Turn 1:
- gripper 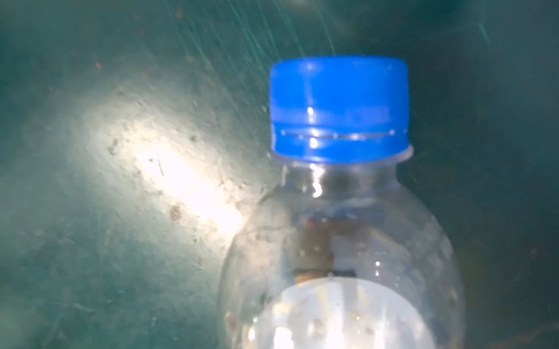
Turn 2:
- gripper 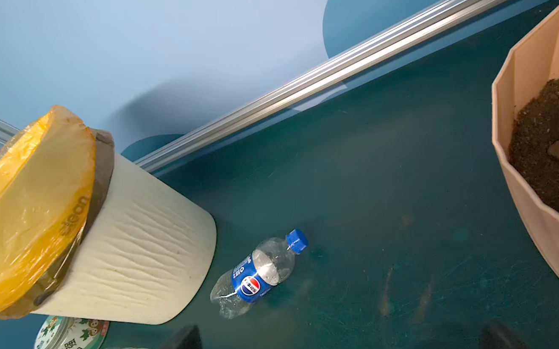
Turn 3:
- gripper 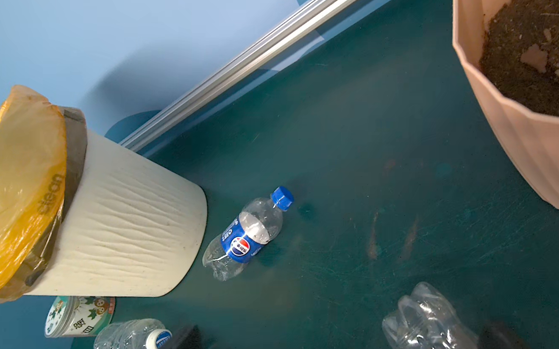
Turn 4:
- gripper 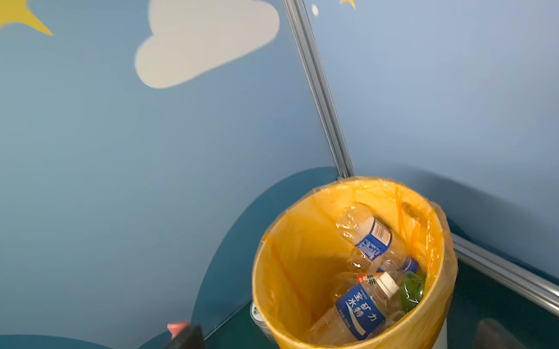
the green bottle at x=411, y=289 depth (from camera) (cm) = 34.8
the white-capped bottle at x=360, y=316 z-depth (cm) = 35.6
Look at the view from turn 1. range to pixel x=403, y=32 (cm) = 8.1
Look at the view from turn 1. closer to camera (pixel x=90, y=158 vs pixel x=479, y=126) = pixel x=479, y=126
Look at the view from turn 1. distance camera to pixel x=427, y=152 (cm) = 8.8
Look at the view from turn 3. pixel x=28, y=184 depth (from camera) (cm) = 39.3
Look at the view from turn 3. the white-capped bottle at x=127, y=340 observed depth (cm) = 48.6
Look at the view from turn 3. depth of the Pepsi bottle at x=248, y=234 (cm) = 40.7
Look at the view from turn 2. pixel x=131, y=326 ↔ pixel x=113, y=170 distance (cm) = 33.1
